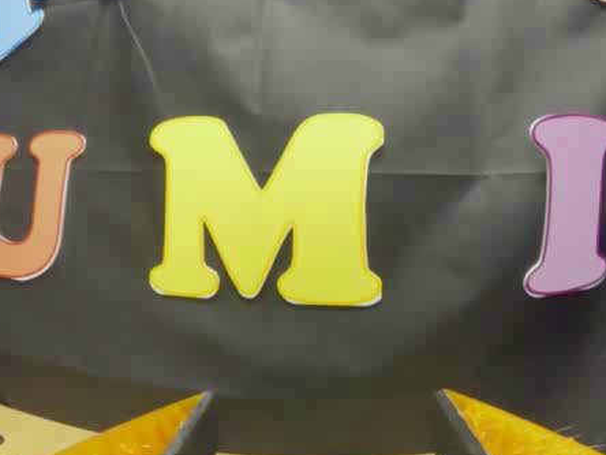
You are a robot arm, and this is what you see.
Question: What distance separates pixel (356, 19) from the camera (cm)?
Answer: 65.2 centimeters

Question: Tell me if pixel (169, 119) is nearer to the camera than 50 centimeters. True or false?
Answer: False

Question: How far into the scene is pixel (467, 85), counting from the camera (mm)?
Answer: 622 millimeters

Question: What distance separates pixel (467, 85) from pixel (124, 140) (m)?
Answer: 0.558 meters

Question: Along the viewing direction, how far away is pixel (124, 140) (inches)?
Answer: 25.8 inches

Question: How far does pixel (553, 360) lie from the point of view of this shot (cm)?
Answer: 61.5 centimeters

